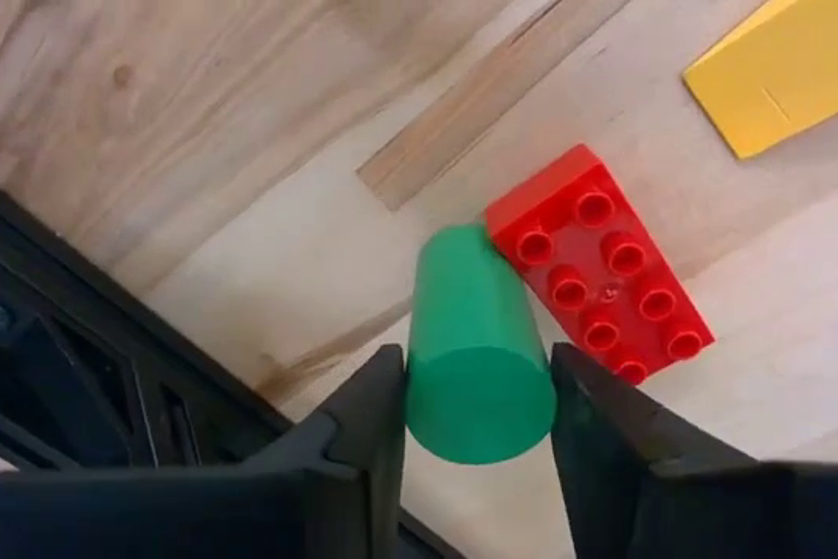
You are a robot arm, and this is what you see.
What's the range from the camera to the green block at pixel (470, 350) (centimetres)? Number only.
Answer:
9
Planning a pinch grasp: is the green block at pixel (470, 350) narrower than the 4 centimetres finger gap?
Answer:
Yes.
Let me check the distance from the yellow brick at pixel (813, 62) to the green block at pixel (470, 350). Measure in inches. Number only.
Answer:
4
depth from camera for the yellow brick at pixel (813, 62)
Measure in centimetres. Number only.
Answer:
11
